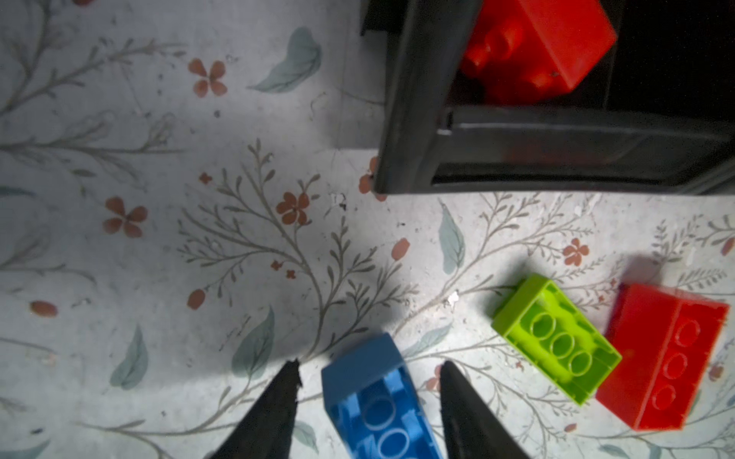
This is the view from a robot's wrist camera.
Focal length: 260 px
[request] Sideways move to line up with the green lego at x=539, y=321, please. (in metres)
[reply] Right: 0.081 metres
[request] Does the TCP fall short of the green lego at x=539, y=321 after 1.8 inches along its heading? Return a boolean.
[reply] False
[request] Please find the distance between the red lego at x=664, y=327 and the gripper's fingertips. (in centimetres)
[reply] 13.5 centimetres
